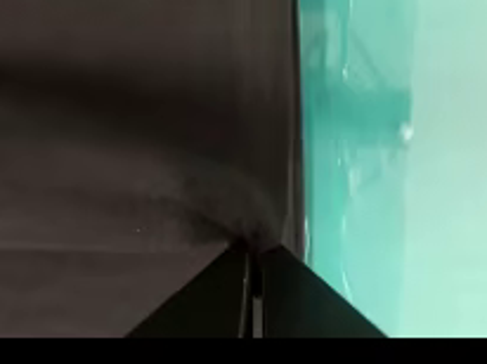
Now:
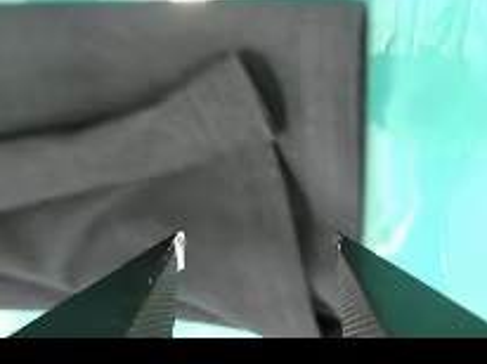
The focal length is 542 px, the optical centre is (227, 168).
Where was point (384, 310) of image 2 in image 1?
on the gripper
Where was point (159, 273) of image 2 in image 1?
on the gripper
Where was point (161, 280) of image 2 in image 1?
on the gripper
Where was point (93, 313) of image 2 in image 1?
on the gripper
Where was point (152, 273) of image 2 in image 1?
on the gripper
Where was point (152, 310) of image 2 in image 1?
on the gripper
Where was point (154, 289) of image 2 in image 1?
on the gripper
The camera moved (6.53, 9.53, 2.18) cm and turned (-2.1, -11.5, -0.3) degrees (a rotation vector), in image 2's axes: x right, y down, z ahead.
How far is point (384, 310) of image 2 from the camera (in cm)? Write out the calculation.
Same point in image 1: it moves with the camera, so can't triangulate
Depth ≈ 11.8 cm
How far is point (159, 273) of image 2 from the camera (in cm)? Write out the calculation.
Same point in image 1: it moves with the camera, so can't triangulate
Depth ≈ 13.9 cm
